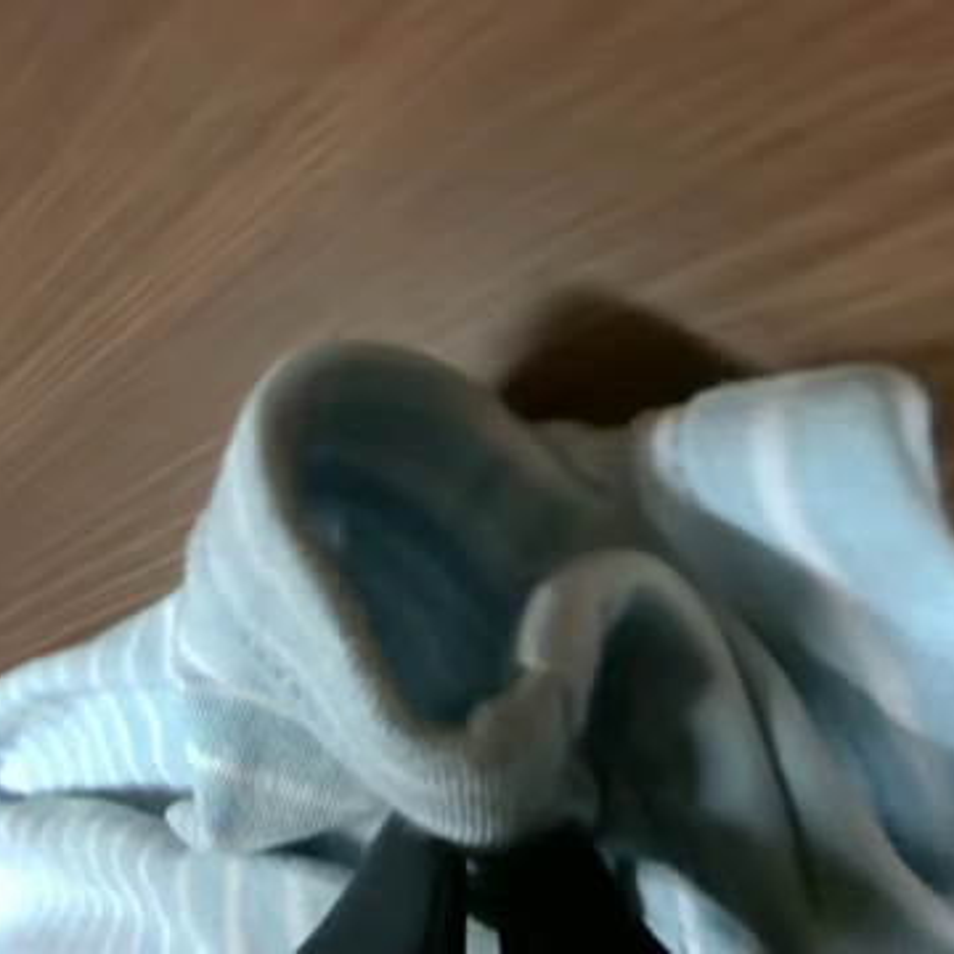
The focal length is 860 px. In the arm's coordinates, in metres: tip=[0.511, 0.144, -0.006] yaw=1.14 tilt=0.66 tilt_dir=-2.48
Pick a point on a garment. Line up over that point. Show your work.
Garment: pixel (647, 632)
Going straight down, the gripper lands at: (532, 766)
Gap right in the image ≈ 0.018 m
Gap up in the image ≈ 0.021 m
Image right, in the arm's axes = (cos(yaw), sin(yaw)) = (cos(1.14), sin(1.14)) = (0.418, 0.909)
Image up, in the arm's axes = (-sin(yaw), cos(yaw)) = (-0.909, 0.418)
Move = gap right × image right + gap up × image up = 0.018 × (0.418, 0.909) + 0.021 × (-0.909, 0.418) = (-0.012, 0.025) m
New position = tip + move = (0.511, 0.144) + (-0.012, 0.025) = (0.499, 0.169) m
Length of the move = √((-0.012)² + 0.025²) = 0.028 m
Lined up already (within 0.02 m)? 0.028 ≥ 0.02, so no
